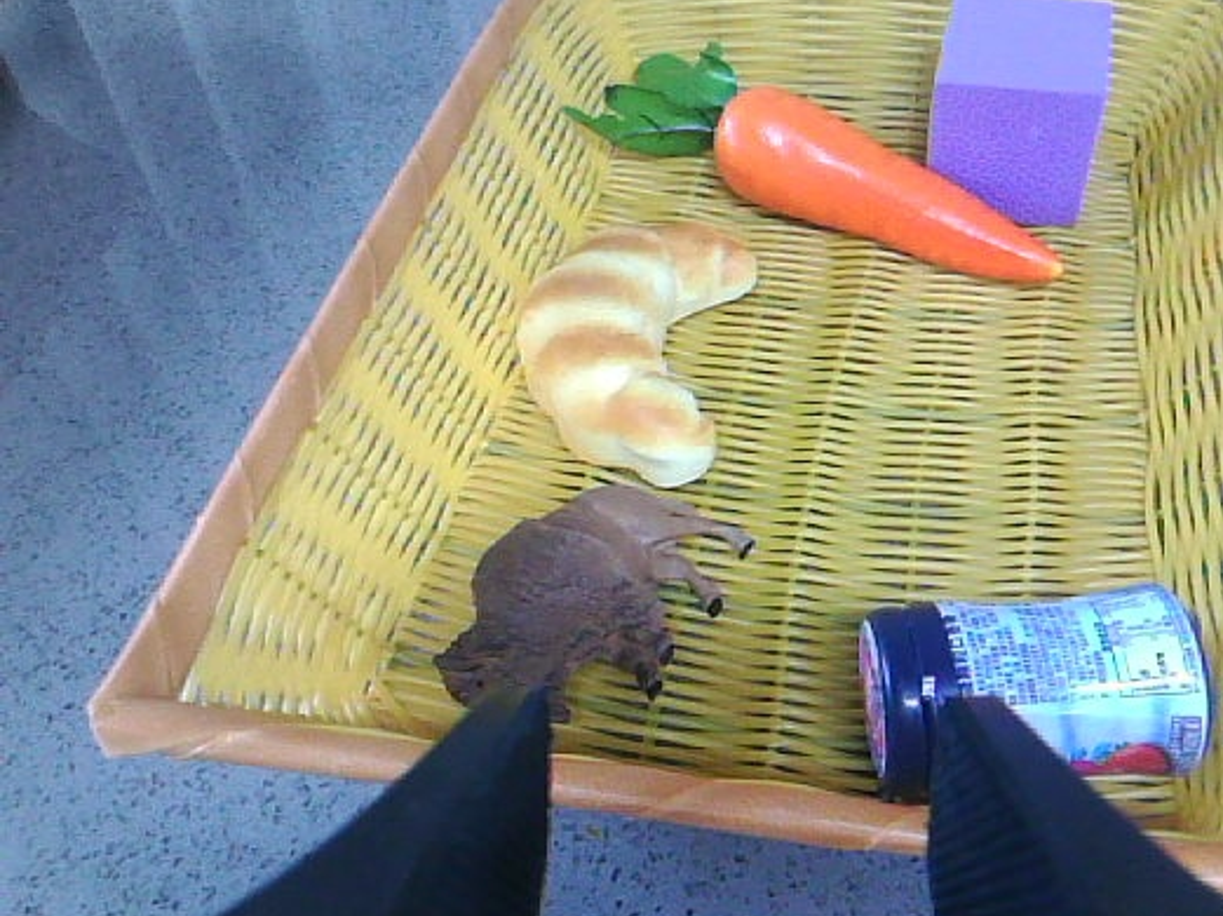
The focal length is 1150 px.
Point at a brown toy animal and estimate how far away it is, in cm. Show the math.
Position in the image: (566, 586)
Endpoints: (485, 557), (672, 650)
Apparent size = sqrt((672 - 485)^2 + (650 - 557)^2) = 209 px
Real size ≈ 6.0 cm
Depth = focal length * real size / apparent size = 1150 * 6.0 / 209 = 33.0 cm
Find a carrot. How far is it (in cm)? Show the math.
Position in the image: (789, 156)
Endpoints: (634, 81), (1062, 263)
Apparent size = sqrt((1062 - 634)^2 + (263 - 81)^2) = 465 px
Real size ≈ 17.8 cm
Depth = focal length * real size / apparent size = 1150 * 17.8 / 465 = 44.0 cm
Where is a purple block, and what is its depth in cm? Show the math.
Position in the image: (1024, 62)
Endpoints: (936, 91), (1103, 118)
Apparent size = sqrt((1103 - 936)^2 + (118 - 91)^2) = 169 px
Real size ≈ 5.9 cm
Depth = focal length * real size / apparent size = 1150 * 5.9 / 169 = 40.1 cm
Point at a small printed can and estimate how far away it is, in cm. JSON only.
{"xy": [1104, 672], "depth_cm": 28.0}
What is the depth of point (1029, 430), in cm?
38.8
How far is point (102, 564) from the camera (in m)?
0.366
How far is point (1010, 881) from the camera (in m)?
0.080
